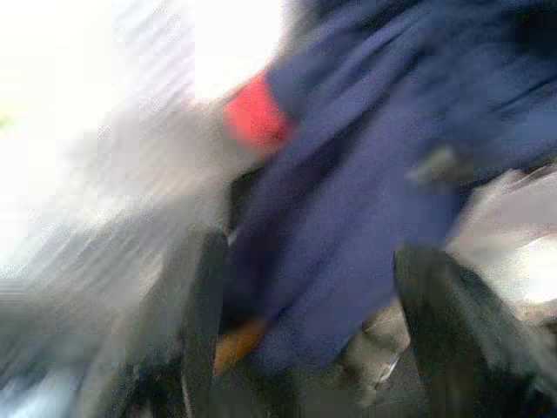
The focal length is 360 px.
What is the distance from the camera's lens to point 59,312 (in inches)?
7.41

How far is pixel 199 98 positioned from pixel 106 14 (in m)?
0.062

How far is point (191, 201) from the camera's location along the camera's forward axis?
0.236 meters

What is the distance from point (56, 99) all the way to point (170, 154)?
66 millimetres

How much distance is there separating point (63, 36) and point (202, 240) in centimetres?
9.3

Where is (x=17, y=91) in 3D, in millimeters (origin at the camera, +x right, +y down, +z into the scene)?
(-92, -41, 123)

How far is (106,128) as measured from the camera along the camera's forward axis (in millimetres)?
156

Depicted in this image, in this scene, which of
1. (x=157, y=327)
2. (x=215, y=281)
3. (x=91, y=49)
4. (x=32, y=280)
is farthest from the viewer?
(x=32, y=280)

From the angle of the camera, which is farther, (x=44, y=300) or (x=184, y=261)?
(x=44, y=300)

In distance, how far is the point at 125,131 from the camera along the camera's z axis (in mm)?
164

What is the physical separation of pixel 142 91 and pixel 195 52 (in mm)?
30

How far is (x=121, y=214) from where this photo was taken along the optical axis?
196 millimetres

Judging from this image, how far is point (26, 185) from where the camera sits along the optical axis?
0.486ft

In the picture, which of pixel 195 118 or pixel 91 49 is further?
pixel 195 118

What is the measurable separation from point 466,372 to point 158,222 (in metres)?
0.194

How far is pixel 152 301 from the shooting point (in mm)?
66

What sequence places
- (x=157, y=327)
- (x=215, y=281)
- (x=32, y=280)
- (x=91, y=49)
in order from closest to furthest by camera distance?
1. (x=157, y=327)
2. (x=215, y=281)
3. (x=91, y=49)
4. (x=32, y=280)

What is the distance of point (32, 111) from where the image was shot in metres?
0.131

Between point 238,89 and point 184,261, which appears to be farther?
point 238,89

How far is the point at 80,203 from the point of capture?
172 mm

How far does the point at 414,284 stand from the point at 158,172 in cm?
15.4

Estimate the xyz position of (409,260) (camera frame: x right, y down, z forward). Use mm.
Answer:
(33, 13, 92)

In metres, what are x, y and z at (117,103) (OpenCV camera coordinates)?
(-0.070, -0.045, 0.151)
